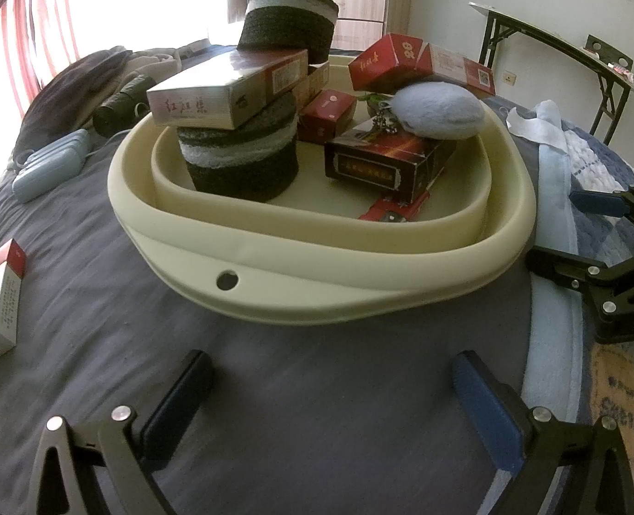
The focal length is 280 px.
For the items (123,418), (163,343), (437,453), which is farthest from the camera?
(163,343)

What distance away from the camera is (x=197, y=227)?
78 millimetres

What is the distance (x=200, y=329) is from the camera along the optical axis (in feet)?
0.348

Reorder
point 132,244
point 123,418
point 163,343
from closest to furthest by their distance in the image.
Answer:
point 123,418 → point 163,343 → point 132,244

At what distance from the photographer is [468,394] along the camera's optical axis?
8.0 centimetres

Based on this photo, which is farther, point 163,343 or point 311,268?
point 163,343

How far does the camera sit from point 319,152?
0.158 metres

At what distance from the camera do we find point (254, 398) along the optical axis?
0.295 feet

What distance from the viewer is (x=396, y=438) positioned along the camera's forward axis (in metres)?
0.080

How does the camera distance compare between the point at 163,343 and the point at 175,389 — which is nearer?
the point at 175,389

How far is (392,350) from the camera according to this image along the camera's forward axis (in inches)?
3.94

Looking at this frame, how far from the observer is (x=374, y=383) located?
3.65 inches

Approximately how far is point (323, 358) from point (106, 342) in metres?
0.101

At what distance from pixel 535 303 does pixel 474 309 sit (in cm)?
3.8

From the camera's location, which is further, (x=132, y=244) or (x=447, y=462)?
(x=132, y=244)

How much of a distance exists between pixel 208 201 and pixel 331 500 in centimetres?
11.3

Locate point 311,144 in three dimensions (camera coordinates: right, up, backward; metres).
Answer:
(-0.004, 0.069, -0.162)

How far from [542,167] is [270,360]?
24.7 cm

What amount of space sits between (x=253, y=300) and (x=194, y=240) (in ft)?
0.087

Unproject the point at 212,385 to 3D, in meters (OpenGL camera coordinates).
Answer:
(-0.040, -0.048, -0.093)

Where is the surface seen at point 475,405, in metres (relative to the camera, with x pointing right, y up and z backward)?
(0.054, -0.051, -0.075)

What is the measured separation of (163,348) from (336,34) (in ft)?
6.379

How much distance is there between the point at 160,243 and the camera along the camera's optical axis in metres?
0.080
